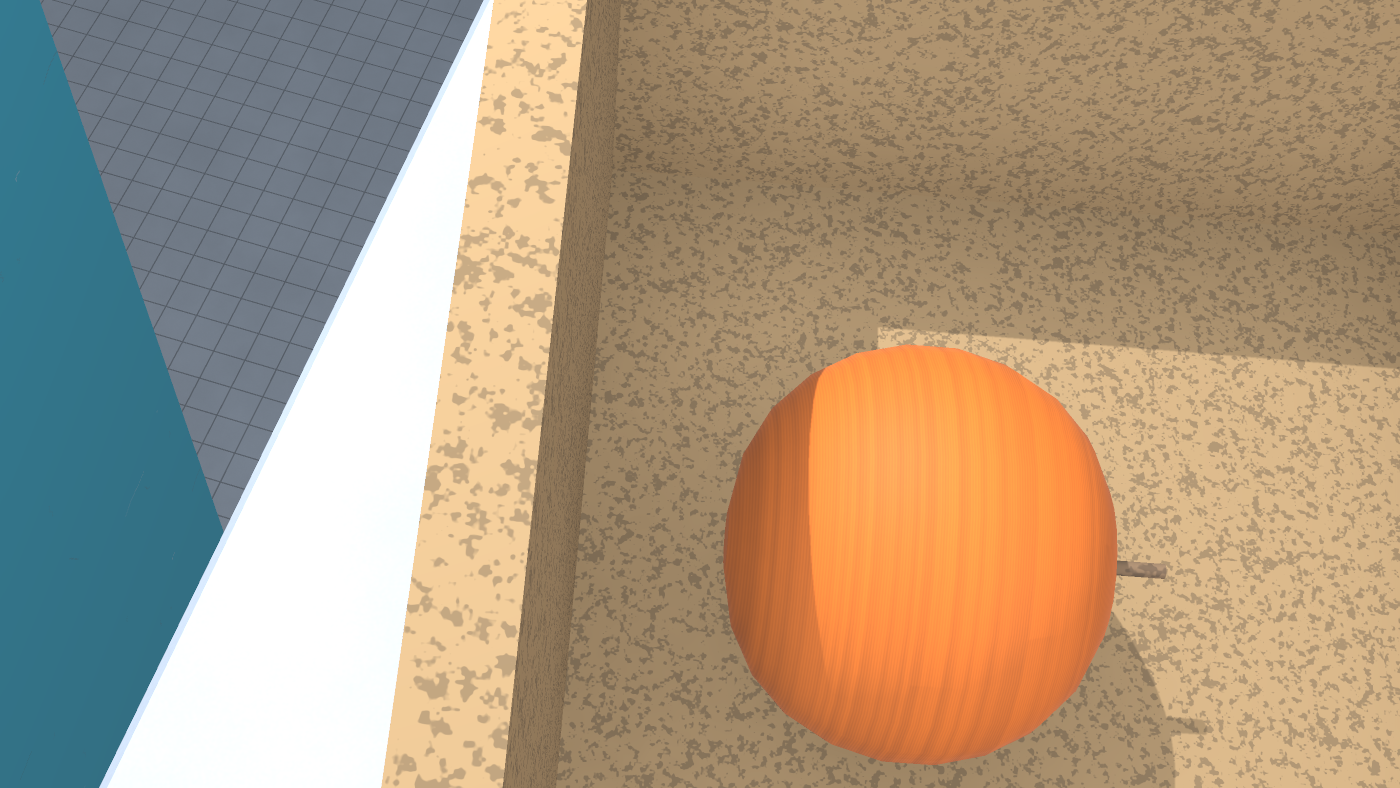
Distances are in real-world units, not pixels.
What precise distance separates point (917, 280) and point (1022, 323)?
2.3 cm

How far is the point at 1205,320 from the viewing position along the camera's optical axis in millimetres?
372

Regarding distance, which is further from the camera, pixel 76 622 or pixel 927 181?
pixel 76 622

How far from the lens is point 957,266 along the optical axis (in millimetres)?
374

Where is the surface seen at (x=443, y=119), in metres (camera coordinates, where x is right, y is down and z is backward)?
(-0.055, -0.059, -0.388)

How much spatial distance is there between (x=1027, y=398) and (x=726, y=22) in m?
0.102

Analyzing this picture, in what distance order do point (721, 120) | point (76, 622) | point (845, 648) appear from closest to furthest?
1. point (845, 648)
2. point (721, 120)
3. point (76, 622)

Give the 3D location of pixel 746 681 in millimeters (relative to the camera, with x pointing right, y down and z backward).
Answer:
(8, 52, -323)

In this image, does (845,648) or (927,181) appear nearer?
(845,648)

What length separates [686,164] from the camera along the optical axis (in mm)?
378

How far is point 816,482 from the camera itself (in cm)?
27.4

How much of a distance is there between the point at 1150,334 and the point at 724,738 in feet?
0.412

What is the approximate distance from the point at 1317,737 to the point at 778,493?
0.394 feet

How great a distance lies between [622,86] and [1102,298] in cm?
10.8

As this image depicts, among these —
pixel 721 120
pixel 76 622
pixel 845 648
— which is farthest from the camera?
pixel 76 622

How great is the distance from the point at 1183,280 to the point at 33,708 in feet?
2.045

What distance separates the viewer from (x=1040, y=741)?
1.056 feet

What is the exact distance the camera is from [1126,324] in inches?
14.55

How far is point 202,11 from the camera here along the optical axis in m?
1.441

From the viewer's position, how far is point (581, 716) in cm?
31.8

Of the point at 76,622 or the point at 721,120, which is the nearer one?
the point at 721,120

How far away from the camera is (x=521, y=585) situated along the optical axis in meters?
0.148

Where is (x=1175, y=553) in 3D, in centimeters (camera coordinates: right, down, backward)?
(9.1, 3.0, -34.3)
